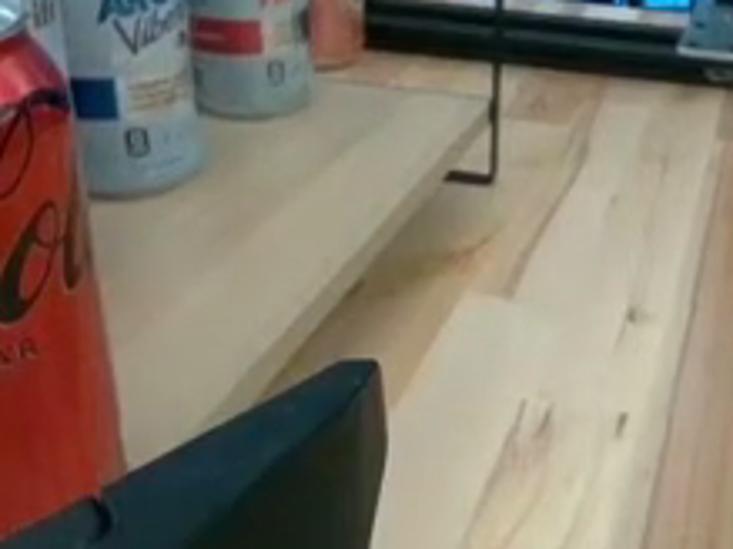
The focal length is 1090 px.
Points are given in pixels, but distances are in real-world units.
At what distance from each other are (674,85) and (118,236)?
432 mm

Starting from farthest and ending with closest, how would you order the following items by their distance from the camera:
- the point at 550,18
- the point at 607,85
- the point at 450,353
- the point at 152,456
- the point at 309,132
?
the point at 550,18 > the point at 607,85 > the point at 309,132 > the point at 450,353 > the point at 152,456

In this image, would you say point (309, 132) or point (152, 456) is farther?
point (309, 132)

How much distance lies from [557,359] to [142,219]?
0.17 m

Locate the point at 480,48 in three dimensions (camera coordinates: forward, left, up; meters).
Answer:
(0.768, -0.081, 0.161)

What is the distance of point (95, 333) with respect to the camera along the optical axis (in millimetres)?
262

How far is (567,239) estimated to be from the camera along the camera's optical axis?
517mm

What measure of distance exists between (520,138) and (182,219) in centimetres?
26.0

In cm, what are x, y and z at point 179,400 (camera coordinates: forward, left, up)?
(33.2, 5.1, -3.6)

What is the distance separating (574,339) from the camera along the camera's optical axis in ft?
1.43

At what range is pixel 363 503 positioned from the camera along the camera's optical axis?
10.4 cm

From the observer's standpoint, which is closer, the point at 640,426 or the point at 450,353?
the point at 640,426

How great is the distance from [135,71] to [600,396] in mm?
214

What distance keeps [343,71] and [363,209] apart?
31.5cm

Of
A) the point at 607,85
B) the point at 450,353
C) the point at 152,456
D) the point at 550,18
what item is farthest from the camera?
the point at 550,18

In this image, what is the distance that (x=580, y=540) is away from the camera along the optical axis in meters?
0.33

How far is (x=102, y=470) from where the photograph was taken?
0.896 feet

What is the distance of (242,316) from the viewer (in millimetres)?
374

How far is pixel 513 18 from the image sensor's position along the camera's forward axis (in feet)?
2.65

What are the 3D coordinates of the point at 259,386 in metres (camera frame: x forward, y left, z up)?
(0.350, 0.030, -0.034)

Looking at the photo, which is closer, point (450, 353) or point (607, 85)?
point (450, 353)

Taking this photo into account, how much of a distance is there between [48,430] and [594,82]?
547mm

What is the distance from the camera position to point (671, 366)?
41.4cm
